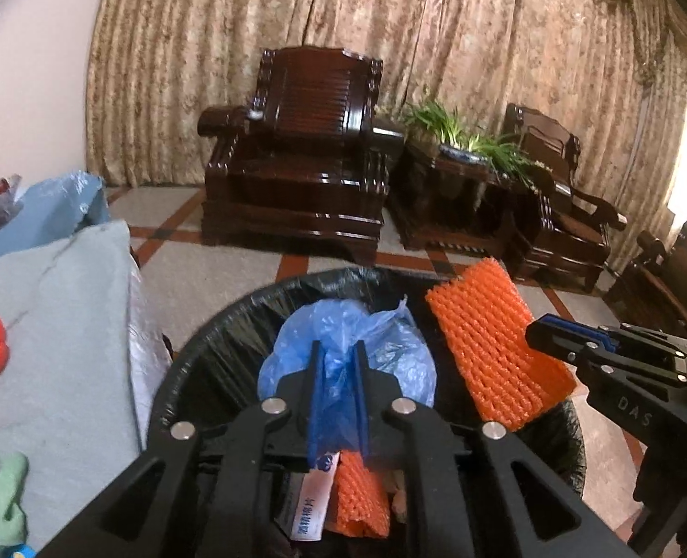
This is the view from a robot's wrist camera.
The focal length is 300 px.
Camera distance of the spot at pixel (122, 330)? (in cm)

About 19.5 centimetres from the camera.

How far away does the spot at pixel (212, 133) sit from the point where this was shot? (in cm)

I'd say 100.9 centimetres.

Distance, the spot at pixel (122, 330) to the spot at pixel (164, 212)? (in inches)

~63.1 inches

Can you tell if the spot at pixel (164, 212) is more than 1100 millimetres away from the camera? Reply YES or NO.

YES.

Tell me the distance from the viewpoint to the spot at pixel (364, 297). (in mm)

About 302 millimetres.

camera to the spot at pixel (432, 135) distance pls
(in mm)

Depth: 1400 millimetres.

